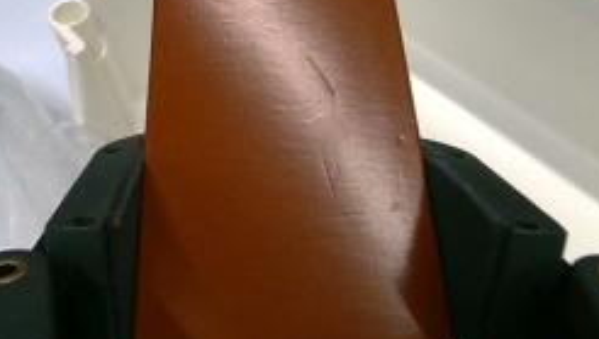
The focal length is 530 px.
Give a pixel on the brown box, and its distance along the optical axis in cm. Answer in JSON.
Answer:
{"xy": [271, 159], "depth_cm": 9.2}

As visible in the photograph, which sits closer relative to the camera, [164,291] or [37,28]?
[164,291]

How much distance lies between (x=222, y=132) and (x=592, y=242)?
0.766 ft

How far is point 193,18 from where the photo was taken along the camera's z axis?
0.102m

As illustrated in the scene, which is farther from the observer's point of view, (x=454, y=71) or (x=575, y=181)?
(x=454, y=71)

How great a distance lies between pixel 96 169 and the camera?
0.084 metres

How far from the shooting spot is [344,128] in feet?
0.315

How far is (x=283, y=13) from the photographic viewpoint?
106 millimetres

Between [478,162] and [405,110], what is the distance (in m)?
0.015

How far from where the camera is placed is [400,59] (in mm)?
104

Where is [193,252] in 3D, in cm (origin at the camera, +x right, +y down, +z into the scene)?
(-1.7, 1.3, 8.4)

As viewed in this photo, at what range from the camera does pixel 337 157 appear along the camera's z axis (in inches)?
3.69

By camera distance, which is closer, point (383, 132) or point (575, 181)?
point (383, 132)

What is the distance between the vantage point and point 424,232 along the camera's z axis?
9.1 centimetres

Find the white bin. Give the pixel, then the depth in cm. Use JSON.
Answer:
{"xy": [558, 74], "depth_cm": 27.8}

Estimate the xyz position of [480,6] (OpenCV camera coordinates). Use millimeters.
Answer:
(93, -85, 287)

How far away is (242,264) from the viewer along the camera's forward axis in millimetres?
85

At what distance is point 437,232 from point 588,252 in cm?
20.7

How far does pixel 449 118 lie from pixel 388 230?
0.226 m
